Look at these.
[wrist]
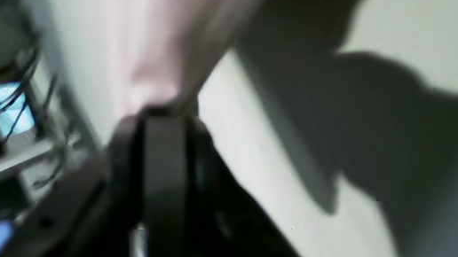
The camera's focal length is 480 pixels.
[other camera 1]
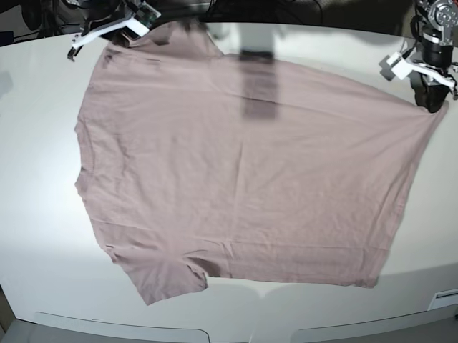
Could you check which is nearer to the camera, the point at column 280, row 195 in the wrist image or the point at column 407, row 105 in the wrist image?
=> point at column 407, row 105 in the wrist image
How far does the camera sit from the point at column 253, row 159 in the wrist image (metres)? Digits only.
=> 0.18
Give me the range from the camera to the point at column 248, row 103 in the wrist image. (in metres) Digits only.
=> 0.16
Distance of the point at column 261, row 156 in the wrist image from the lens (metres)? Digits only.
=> 0.17
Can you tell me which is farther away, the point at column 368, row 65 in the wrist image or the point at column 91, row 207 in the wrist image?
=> point at column 368, row 65 in the wrist image
